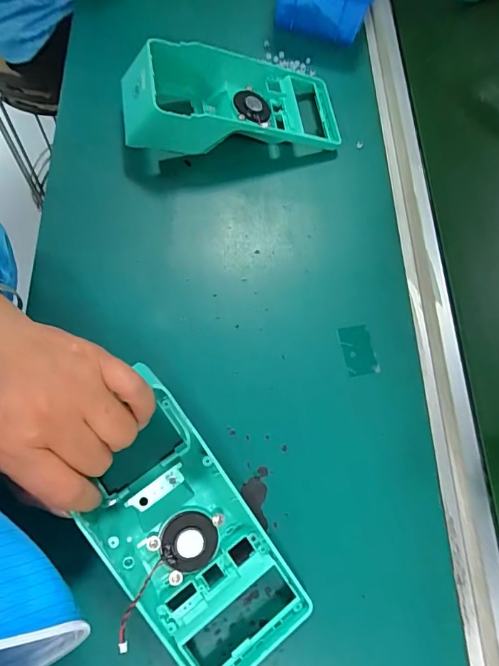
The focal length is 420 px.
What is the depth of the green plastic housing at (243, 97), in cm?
36.3
